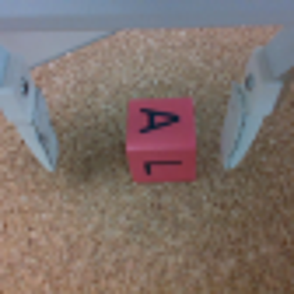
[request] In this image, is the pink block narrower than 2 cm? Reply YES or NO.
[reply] NO
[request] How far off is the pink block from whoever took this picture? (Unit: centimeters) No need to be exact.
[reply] 18 cm
